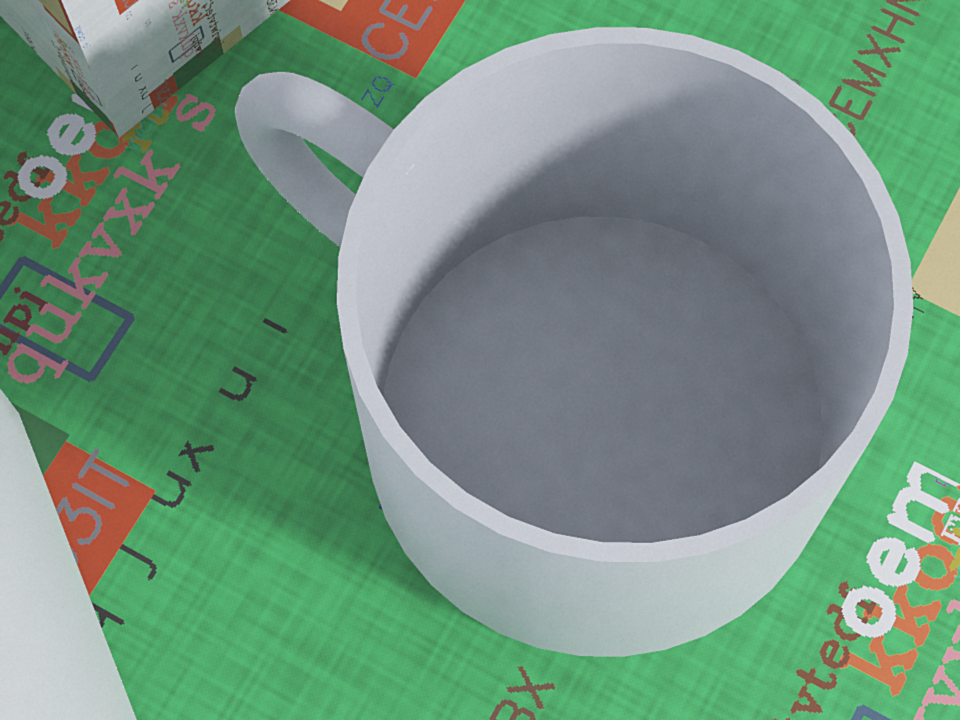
estimated depth of the mug located at (602,323): 0.382 meters
the point at (625,200) z distance from camera: 0.382 meters
the point at (123,387) observed depth: 0.383 meters
farther one between the point at (258,59) and the point at (532,566): the point at (258,59)
